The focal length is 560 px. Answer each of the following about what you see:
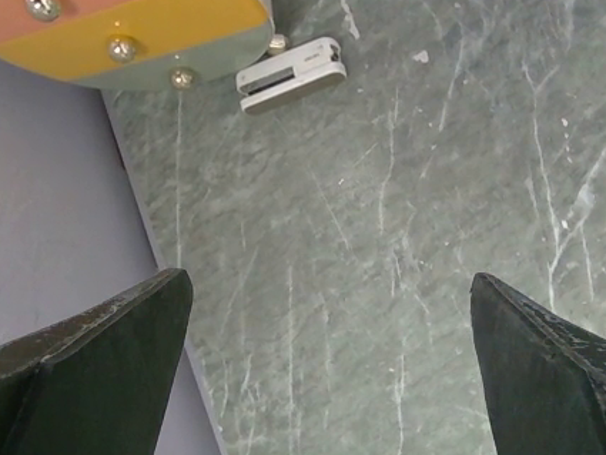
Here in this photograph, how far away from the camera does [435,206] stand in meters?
0.474

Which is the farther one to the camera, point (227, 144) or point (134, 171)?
point (134, 171)

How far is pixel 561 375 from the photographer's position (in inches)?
3.72

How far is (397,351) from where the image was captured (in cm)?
48.2

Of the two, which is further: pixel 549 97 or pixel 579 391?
pixel 549 97

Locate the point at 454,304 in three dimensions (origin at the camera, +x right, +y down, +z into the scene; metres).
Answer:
(0.127, 0.065, 0.463)

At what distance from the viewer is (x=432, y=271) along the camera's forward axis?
1.550ft

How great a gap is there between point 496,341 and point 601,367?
48 mm

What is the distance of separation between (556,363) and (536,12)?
1.421ft

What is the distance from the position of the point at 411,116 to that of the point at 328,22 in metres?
0.127

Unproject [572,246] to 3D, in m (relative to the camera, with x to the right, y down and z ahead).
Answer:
(0.214, 0.015, 0.426)

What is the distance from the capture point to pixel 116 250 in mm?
584

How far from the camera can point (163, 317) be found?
0.145m

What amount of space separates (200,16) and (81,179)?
0.243 m

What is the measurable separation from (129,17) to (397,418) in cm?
38.7

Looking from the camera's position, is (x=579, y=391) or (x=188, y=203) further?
(x=188, y=203)

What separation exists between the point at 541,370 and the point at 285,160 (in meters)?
0.448

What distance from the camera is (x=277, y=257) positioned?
0.536m

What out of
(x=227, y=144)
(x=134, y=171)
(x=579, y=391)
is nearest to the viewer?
(x=579, y=391)

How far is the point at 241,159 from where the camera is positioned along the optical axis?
559mm

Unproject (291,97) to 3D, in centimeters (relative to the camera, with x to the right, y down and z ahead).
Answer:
(-1.0, -12.3, 52.8)

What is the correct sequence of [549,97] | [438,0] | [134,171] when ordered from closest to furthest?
1. [549,97]
2. [438,0]
3. [134,171]

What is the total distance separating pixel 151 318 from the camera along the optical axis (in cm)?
13.7
